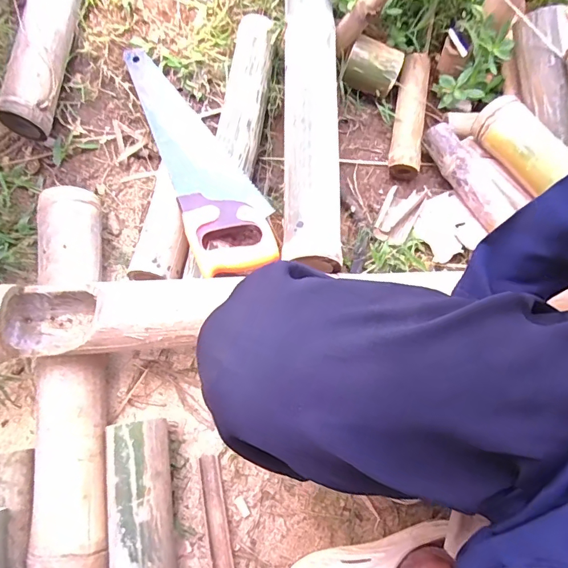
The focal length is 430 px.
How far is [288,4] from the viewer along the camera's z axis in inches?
26.83

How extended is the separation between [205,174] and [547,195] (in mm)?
456

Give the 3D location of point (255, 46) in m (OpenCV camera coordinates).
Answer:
(-0.049, -0.408, 0.739)

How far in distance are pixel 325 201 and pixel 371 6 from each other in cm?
34.0

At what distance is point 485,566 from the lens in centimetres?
28.6

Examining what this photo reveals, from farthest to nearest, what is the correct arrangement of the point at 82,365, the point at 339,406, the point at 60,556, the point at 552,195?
the point at 82,365, the point at 60,556, the point at 552,195, the point at 339,406

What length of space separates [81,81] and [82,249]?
1.158 feet

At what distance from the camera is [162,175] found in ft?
2.192

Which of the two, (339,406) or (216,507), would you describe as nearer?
(339,406)

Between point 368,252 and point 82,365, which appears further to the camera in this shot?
point 368,252

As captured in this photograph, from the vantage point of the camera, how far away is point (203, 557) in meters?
0.566

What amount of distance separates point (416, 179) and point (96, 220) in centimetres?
54.0

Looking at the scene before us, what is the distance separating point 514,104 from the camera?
0.676m

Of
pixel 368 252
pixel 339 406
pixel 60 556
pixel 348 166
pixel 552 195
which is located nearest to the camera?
pixel 339 406

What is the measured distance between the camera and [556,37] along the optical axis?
688 millimetres

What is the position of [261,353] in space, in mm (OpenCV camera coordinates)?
(-13, 41, 254)

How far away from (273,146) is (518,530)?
66.0 cm

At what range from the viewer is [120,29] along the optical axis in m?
0.798

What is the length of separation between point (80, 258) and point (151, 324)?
0.606ft

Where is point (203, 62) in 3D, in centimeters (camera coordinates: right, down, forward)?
(-14.8, -40.9, 79.4)

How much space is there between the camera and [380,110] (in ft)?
2.582

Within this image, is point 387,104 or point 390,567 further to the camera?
point 387,104

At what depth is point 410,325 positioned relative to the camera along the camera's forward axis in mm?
271
